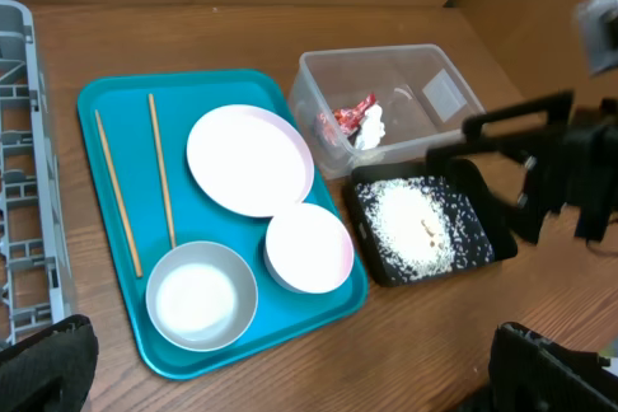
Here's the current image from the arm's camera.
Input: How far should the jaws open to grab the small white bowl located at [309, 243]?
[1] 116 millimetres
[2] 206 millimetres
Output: [1]
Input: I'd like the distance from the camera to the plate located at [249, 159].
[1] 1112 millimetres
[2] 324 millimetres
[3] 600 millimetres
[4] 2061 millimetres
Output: [3]
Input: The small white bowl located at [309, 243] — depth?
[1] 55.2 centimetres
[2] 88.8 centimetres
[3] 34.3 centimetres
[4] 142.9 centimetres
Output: [1]
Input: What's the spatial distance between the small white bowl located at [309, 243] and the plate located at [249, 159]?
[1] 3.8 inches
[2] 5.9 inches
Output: [2]
